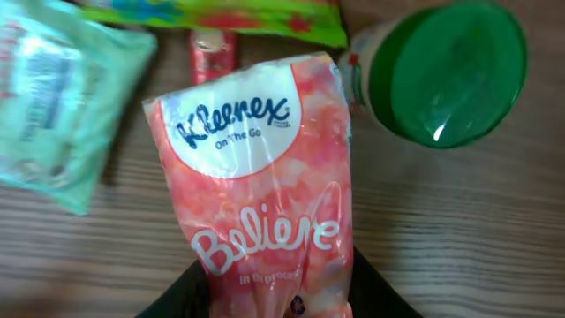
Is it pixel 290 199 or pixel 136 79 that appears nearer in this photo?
pixel 290 199

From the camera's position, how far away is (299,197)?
0.069 meters

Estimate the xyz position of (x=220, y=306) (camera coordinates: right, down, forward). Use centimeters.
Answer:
(-1.6, 3.7, 7.2)

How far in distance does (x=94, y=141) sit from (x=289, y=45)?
0.143 m

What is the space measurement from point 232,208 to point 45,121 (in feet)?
0.558

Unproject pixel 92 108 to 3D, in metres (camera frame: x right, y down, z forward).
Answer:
(-0.117, -0.031, 0.174)

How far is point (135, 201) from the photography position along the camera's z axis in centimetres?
21.9

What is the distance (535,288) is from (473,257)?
0.091 meters

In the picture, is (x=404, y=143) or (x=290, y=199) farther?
(x=404, y=143)

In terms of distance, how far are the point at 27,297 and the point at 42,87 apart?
0.600ft

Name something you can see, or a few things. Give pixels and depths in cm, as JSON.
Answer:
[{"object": "green-lidded jar", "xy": [441, 75], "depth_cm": 12.8}]

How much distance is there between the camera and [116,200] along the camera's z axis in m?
0.217

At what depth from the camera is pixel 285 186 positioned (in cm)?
6.9

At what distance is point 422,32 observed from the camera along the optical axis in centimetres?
12.2

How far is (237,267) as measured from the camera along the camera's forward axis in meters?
0.069

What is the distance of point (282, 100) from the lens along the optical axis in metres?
0.069

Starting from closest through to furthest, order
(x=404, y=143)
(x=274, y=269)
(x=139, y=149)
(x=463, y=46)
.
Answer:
(x=274, y=269) < (x=463, y=46) < (x=139, y=149) < (x=404, y=143)

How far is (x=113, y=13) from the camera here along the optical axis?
0.158 metres
